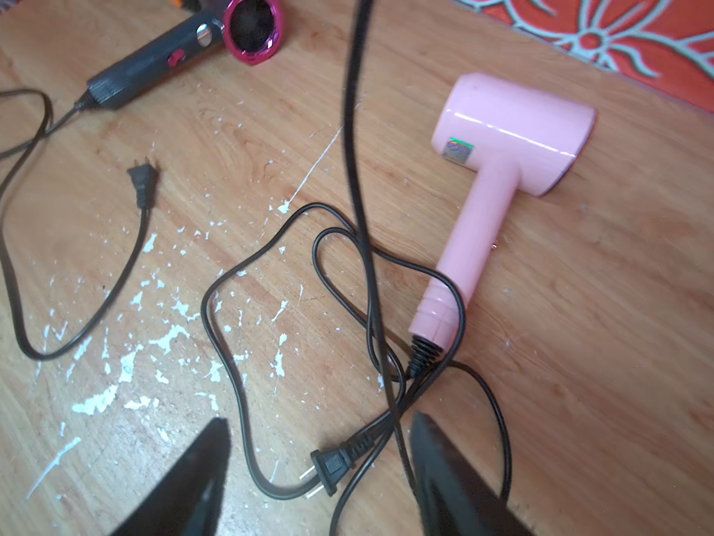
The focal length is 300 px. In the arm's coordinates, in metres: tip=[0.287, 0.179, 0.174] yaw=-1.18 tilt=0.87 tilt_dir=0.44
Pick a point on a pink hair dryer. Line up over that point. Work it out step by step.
Pink hair dryer: at (510, 131)
Spot straight below the gripper: (332, 413)
Gap right in the image ~ 0.152 m
Gap up in the image ~ 0.207 m
Image right, in the arm's axes = (cos(yaw), sin(yaw)) = (cos(-1.18), sin(-1.18)) = (0.381, -0.925)
Image up, in the arm's axes = (-sin(yaw), cos(yaw)) = (0.925, 0.381)
Move = gap right * image right + gap up * image up = 0.152 * (0.381, -0.925) + 0.207 * (0.925, 0.381) = (0.249, -0.062) m
Goal = tip + move = (0.287, 0.179) + (0.249, -0.062) = (0.536, 0.117) m
Length of the move = sqrt(0.249**2 + (-0.062)**2) = 0.257 m
Lined up to begin with (within 0.02 m)? 0.257 >= 0.02, so no
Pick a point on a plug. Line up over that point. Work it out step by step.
Plug: at (144, 173)
Spot straight below the gripper: (332, 413)
Gap right in the image ~ -0.200 m
Gap up in the image ~ 0.213 m
Image right, in the arm's axes = (cos(yaw), sin(yaw)) = (cos(-1.18), sin(-1.18)) = (0.381, -0.925)
Image up, in the arm's axes = (-sin(yaw), cos(yaw)) = (0.925, 0.381)
Move = gap right * image right + gap up * image up = -0.200 * (0.381, -0.925) + 0.213 * (0.925, 0.381) = (0.121, 0.266) m
Goal = tip + move = (0.287, 0.179) + (0.121, 0.266) = (0.408, 0.445) m
Length of the move = sqrt(0.121**2 + 0.266**2) = 0.292 m
Lined up to begin with (within 0.02 m)? 0.292 >= 0.02, so no
